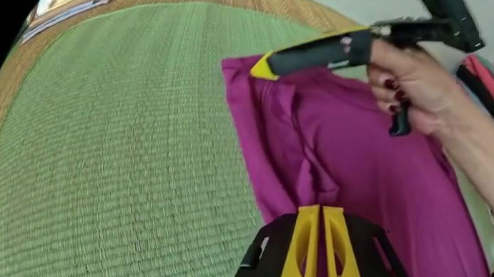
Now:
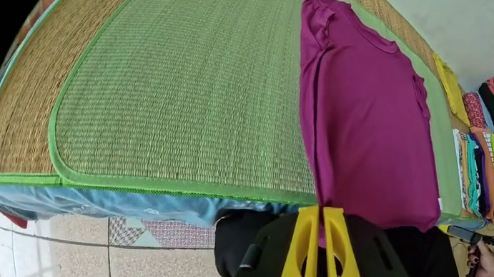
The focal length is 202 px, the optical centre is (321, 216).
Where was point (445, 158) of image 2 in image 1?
[471, 195]
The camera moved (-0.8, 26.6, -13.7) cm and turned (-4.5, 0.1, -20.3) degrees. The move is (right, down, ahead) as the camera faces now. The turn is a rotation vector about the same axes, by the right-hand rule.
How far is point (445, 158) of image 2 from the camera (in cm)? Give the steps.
Same point in image 1: (471, 195)
Lens distortion: too large to triangulate
Depth by eye ≈ 63.0 cm
